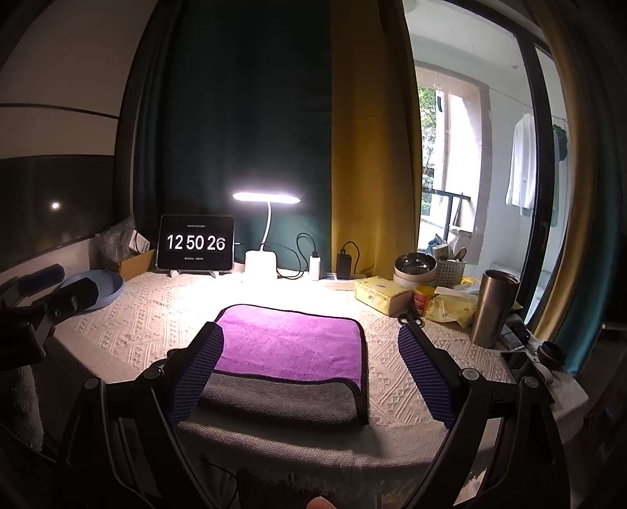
Looking at the steel tumbler at [494, 308] and the steel bowl at [416, 265], the camera sits closer to the steel tumbler.
Of point [299, 152] and the red can at [426, 300], the one with the larger depth is point [299, 152].
Going straight from the steel tumbler at [494, 308] to point [447, 211] covers 225.5 cm.
From the red can at [426, 300] to point [326, 139] it is 50.7 cm.
Point [192, 175] lies at roughly 69.6 cm from the camera.
